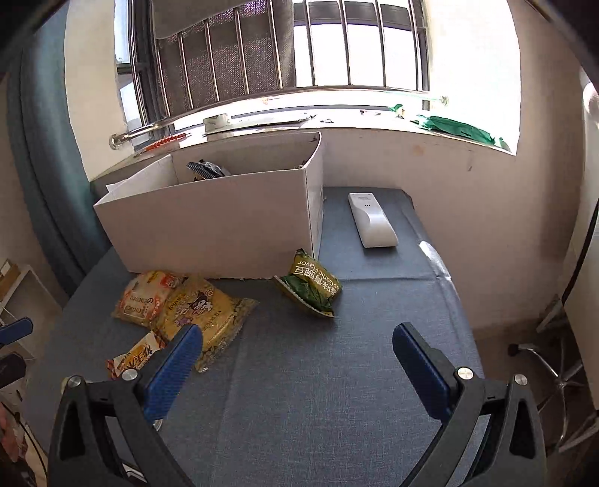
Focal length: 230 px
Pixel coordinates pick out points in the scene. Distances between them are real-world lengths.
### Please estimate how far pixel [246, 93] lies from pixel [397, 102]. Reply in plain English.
Measured point to point, pixel [246, 93] and pixel [397, 102] are 0.605 meters apart.

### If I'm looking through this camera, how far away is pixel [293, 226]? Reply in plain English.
Pixel [293, 226] has a depth from the camera of 0.206 meters.

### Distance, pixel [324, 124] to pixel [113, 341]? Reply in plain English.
Pixel [113, 341] lies at a distance from pixel [324, 124] of about 0.506 meters.

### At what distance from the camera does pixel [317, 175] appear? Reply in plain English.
Pixel [317, 175] appears at a camera distance of 0.247 meters.

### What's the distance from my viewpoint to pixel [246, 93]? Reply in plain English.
The image puts pixel [246, 93] at a depth of 0.699 meters.

